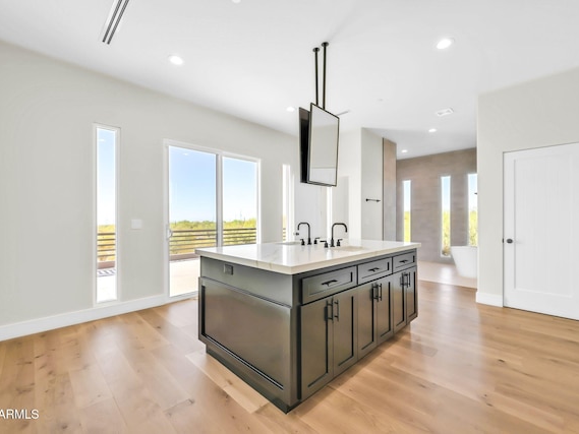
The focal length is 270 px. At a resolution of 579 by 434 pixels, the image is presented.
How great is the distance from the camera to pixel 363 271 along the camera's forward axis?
2.22 meters

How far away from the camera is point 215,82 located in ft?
11.6

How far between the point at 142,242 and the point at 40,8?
2482mm

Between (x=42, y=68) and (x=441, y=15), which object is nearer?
(x=441, y=15)

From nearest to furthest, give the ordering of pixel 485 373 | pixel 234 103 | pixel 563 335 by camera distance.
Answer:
pixel 485 373 → pixel 563 335 → pixel 234 103

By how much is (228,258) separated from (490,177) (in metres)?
3.76

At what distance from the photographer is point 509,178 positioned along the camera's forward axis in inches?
142

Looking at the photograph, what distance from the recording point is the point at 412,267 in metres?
2.96

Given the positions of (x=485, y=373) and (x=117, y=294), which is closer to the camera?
(x=485, y=373)

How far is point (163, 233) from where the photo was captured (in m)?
3.84

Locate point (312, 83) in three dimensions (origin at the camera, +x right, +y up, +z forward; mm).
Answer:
(306, 1730, 3551)

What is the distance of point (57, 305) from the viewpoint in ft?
9.81

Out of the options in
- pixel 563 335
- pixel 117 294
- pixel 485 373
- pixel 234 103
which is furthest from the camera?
pixel 234 103

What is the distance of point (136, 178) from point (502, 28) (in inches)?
169

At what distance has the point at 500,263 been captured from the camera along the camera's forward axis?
370 cm

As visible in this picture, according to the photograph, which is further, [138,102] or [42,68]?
[138,102]

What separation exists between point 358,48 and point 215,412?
3.37 m

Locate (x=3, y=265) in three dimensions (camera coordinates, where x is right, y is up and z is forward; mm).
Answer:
(-2804, -479, 2703)

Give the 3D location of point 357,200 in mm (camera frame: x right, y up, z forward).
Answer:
(1378, 328, 5507)

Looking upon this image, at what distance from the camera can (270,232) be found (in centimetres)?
519

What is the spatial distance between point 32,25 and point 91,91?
0.79m

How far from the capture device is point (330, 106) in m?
4.32

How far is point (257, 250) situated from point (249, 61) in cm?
215
